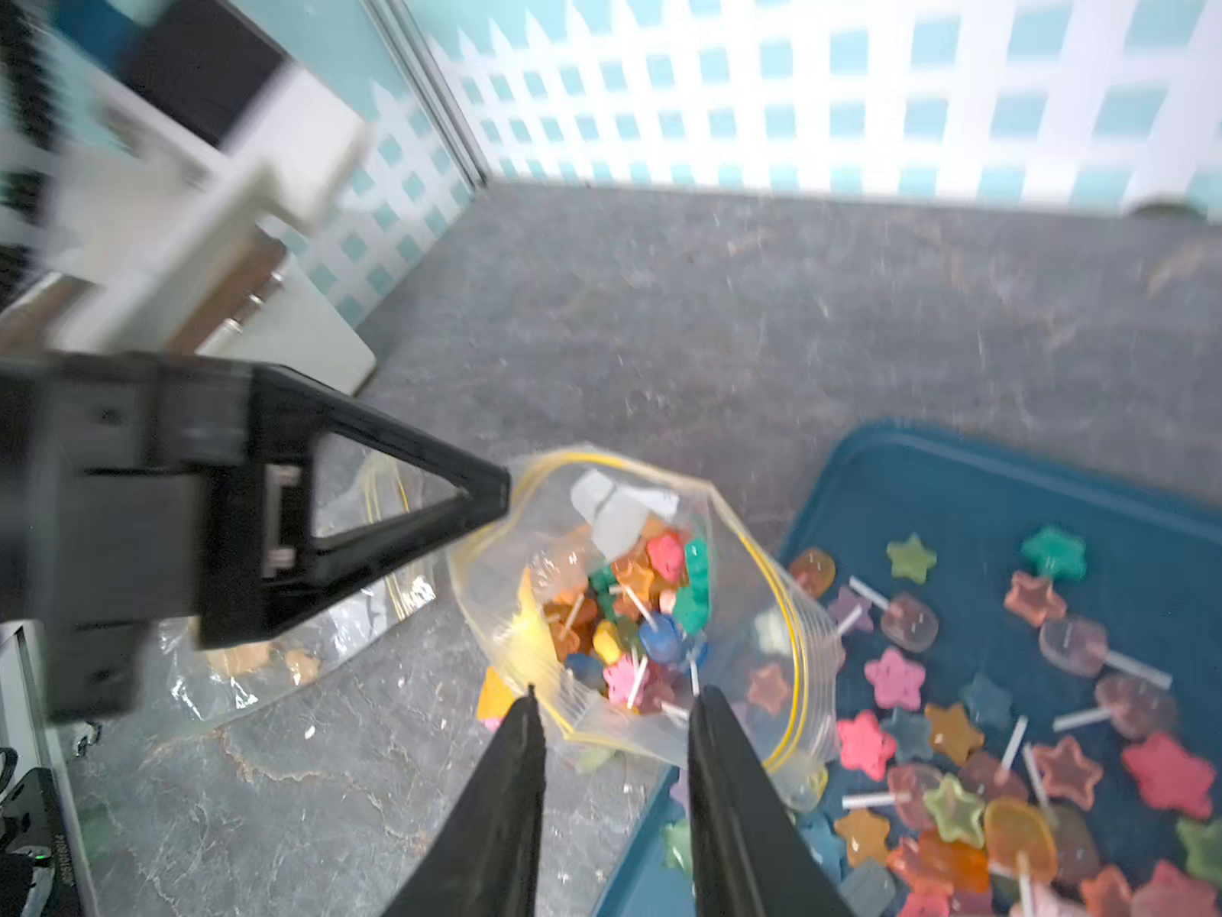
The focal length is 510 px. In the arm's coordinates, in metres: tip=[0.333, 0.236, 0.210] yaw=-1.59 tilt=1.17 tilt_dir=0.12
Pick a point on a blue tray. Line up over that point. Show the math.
Blue tray: at (1220, 597)
Spot straight below the gripper: (752, 833)
Gap right in the picture: about 0.218 m
Gap up in the picture: about 0.075 m
Picture right, in the arm's axes = (cos(yaw), sin(yaw)) = (cos(-1.59), sin(-1.59)) = (-0.019, -1.000)
Picture up, in the arm's axes = (-sin(yaw), cos(yaw)) = (1.000, -0.019)
Move = gap right * picture right + gap up * picture up = 0.218 * (-0.019, -1.000) + 0.075 * (1.000, -0.019) = (0.071, -0.219) m
Target = tip + move = (0.333, 0.236) + (0.071, -0.219) = (0.404, 0.017) m
Distance to move = sqrt(0.071^2 + (-0.219)^2) = 0.230 m
Lined up already (within 0.02 m)? 0.230 >= 0.02, so no
